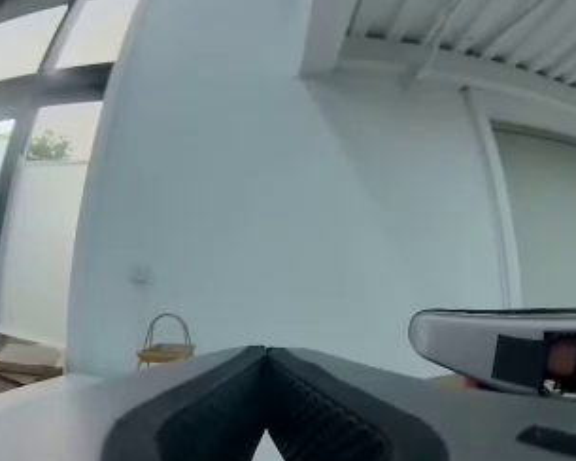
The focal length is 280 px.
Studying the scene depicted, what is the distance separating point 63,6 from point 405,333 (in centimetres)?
428.0

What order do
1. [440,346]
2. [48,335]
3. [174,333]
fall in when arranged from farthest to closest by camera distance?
[48,335] > [174,333] > [440,346]

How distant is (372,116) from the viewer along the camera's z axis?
5.255 ft

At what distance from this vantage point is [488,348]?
10.1 centimetres

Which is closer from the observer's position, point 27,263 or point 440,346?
point 440,346

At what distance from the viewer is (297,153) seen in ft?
4.89

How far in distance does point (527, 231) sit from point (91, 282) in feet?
9.17

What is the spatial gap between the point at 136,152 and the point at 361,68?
1.44 m

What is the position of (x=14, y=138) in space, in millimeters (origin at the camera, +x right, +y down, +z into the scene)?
(-2125, -685, 1584)

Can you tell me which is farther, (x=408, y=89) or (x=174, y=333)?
(x=408, y=89)

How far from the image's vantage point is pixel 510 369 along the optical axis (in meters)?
0.09

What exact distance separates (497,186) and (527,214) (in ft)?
1.73

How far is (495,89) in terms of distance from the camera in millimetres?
1695

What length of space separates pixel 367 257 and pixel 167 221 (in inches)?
40.22

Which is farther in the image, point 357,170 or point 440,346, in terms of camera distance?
point 357,170

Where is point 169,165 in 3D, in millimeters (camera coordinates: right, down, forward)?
(-625, -341, 1395)

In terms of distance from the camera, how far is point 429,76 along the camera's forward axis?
63.92 inches

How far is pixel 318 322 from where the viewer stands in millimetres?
1342

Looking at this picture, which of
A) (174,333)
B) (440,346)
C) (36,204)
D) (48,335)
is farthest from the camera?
(36,204)

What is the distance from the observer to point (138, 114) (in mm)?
1432

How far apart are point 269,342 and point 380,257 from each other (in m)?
0.69

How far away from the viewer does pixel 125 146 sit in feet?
4.55

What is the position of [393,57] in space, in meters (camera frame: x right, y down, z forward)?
(0.684, -1.073, 1.569)
